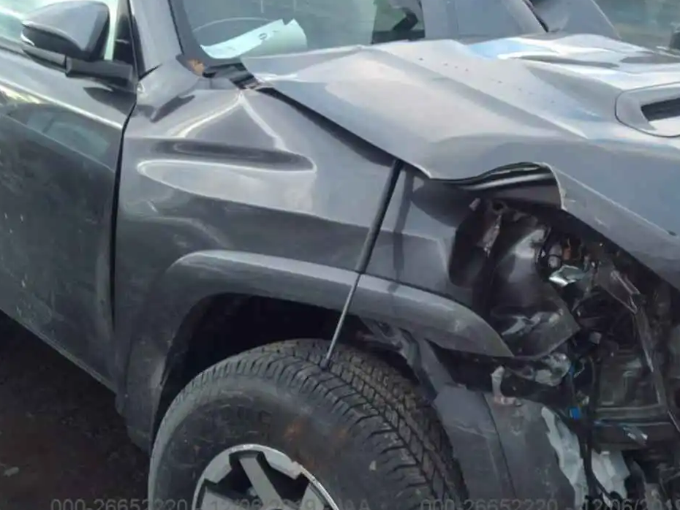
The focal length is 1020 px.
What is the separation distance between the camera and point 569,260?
203 cm

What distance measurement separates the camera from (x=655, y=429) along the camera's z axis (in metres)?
1.99

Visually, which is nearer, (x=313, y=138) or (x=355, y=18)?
(x=313, y=138)

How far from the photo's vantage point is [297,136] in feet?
7.73

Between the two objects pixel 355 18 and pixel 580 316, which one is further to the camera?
pixel 355 18

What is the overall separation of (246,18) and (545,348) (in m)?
1.43

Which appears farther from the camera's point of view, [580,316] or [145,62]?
[145,62]

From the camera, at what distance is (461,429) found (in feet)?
6.84

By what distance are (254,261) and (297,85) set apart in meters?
0.43

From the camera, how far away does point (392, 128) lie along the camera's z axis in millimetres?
2177

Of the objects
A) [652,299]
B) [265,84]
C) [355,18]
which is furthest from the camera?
[355,18]

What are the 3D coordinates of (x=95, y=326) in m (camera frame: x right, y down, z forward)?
(-0.70, 0.21, 2.99)

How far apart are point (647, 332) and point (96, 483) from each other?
2.34 meters

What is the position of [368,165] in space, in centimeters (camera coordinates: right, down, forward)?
(6, -20, 222)

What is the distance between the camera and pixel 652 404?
2.02 m

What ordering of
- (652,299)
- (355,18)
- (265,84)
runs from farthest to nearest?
(355,18) > (265,84) > (652,299)

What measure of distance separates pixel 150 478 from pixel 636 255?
4.62ft

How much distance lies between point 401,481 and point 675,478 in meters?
0.56

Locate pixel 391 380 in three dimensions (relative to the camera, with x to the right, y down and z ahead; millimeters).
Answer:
(114, 273, 2228)

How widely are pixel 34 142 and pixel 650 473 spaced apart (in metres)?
2.04

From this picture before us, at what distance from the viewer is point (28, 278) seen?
3308mm

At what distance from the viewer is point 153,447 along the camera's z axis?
2705 millimetres

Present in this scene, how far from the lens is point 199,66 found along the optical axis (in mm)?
2717
